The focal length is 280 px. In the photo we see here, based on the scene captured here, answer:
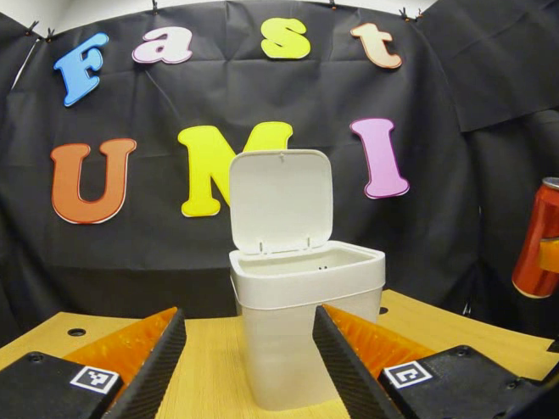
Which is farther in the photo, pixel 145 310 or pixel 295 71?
pixel 295 71

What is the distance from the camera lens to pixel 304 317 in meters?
0.259

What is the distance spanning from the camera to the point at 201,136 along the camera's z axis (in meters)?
0.714

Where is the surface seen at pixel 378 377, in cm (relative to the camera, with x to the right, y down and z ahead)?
(3.7, 6.8, 7.5)

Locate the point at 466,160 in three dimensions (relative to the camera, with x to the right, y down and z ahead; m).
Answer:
(0.636, -0.176, 0.746)

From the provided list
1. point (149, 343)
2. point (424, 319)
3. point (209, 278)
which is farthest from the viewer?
point (209, 278)

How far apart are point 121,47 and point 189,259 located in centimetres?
83.2

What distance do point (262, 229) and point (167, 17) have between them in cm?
97.0

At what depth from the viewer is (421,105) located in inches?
30.10

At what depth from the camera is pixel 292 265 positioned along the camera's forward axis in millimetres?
421

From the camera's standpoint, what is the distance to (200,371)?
1.334 ft

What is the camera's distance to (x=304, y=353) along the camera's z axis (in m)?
0.268

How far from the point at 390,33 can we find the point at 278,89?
54.0cm

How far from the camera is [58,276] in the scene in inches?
22.39

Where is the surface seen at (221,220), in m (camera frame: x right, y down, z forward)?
(-0.153, 0.033, 0.711)

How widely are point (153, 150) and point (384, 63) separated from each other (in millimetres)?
844

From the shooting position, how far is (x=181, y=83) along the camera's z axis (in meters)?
0.711

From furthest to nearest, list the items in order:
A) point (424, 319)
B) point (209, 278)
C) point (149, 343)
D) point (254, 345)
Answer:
point (209, 278)
point (424, 319)
point (254, 345)
point (149, 343)

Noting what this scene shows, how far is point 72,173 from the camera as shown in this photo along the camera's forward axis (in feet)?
1.988

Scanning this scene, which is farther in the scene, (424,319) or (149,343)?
(424,319)

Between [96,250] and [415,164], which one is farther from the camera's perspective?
[415,164]

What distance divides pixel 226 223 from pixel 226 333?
327 mm

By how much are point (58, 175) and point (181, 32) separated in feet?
2.251
